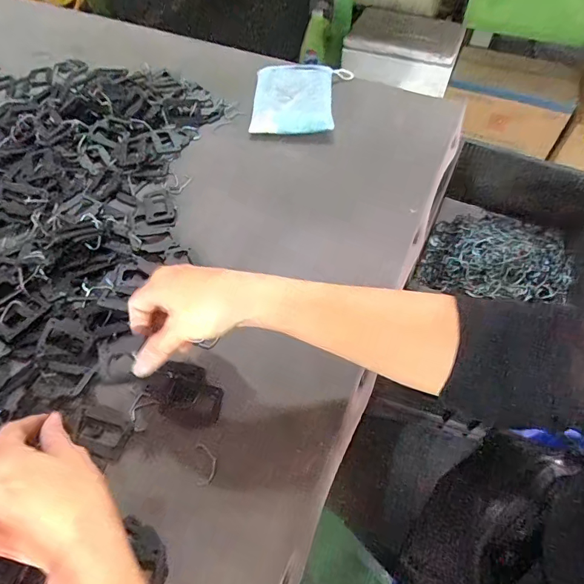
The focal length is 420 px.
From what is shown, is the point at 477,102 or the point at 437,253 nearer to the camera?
the point at 437,253

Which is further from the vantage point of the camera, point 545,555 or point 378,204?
point 378,204

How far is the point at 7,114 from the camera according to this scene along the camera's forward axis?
61.2 centimetres

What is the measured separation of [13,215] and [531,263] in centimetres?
70.4

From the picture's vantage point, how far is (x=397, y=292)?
1.029 feet

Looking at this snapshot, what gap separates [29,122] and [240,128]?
0.961ft

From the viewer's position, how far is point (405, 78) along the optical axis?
161.9cm

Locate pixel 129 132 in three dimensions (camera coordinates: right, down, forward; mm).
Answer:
(-226, -223, 582)

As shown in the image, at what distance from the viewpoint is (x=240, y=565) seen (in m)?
0.307

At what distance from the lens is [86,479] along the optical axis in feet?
0.925

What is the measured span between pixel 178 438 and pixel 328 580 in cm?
66.7

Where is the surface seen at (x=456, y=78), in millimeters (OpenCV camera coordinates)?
(638, -829, 1616)

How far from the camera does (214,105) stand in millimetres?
631

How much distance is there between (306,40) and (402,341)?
1.695 m

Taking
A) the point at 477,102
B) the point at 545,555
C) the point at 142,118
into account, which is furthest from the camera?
the point at 477,102

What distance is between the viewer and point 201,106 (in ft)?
2.047

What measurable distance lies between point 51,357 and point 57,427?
87 mm

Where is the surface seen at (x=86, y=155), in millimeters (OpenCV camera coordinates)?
(-273, -182, 554)

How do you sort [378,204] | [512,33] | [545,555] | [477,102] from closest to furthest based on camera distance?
[545,555]
[378,204]
[477,102]
[512,33]

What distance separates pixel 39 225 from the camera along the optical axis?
1.535ft

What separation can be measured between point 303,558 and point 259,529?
3.9cm

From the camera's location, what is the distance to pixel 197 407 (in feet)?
1.207

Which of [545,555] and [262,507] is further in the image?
[262,507]
